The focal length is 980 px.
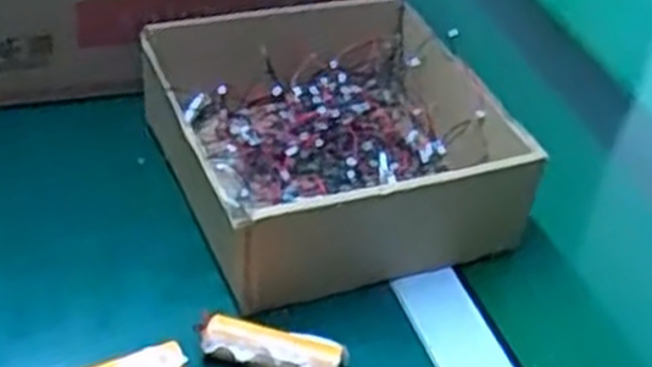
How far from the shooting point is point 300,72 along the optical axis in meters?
0.666

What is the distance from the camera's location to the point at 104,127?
661 millimetres

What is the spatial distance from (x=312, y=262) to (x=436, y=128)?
0.174 meters

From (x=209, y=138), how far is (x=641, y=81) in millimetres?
808

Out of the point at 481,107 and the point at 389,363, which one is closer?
the point at 389,363

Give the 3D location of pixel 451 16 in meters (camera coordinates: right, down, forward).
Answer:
(0.165, -0.220, 1.290)

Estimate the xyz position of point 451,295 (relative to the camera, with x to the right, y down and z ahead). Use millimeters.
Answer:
(75, 67, 580)

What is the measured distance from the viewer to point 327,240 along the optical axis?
0.528 metres

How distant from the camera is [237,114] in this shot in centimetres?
64.9

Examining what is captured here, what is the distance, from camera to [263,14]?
656 millimetres

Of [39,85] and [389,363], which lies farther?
[39,85]

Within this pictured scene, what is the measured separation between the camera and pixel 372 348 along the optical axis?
1.702 ft

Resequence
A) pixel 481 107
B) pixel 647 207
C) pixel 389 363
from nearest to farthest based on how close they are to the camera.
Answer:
1. pixel 389 363
2. pixel 481 107
3. pixel 647 207

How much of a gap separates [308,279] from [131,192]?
14.1cm

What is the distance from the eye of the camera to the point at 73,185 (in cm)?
61.9

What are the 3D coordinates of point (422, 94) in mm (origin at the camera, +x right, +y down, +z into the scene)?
(66, -61, 674)

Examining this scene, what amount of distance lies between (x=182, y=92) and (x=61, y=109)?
93 millimetres

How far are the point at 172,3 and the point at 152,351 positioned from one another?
25.9 centimetres

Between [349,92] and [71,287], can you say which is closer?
[71,287]

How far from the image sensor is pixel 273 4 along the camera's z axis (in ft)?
2.162

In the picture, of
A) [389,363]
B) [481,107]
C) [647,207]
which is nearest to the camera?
[389,363]

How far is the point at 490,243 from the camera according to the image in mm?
582

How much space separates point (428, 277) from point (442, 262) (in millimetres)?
13
